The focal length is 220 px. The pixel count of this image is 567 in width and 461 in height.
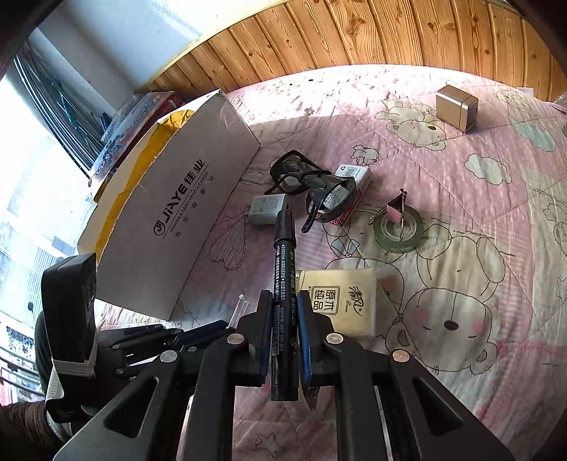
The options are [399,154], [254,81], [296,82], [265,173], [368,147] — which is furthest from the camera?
[254,81]

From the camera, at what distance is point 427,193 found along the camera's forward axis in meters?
0.182

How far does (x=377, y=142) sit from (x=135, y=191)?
0.945ft

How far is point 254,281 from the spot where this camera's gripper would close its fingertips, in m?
0.098

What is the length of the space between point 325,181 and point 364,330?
12.9 centimetres

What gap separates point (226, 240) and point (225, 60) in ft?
1.927

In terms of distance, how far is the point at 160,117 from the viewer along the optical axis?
53.5 cm

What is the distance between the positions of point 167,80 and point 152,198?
2.475ft

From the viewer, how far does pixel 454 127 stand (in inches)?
7.76

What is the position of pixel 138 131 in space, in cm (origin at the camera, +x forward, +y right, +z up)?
(52.9, -47.6, 35.7)

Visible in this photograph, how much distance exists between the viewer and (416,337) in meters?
0.134

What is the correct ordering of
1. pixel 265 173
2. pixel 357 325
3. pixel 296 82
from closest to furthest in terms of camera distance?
pixel 357 325
pixel 265 173
pixel 296 82

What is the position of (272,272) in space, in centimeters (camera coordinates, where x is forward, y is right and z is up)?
(21.7, -1.1, -3.2)

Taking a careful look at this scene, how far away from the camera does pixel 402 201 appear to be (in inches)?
6.16

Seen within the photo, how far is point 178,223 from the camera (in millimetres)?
239

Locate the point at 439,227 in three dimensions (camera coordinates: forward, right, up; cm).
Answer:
(16.3, 14.4, 1.2)

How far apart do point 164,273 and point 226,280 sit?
0.080 meters

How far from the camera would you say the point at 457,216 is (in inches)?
6.23

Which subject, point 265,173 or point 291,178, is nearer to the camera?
point 291,178

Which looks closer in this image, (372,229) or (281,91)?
(372,229)

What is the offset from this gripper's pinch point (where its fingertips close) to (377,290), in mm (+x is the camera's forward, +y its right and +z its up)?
(38, 78, -5)

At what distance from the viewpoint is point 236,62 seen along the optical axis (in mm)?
470

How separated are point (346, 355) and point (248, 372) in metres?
0.036

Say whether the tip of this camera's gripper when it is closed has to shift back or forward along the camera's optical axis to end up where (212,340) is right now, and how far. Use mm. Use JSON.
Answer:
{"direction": "forward", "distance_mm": 33}

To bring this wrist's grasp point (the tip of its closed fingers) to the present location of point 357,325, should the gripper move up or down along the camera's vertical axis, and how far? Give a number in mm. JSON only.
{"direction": "down", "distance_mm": 23}

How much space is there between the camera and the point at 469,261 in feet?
0.451
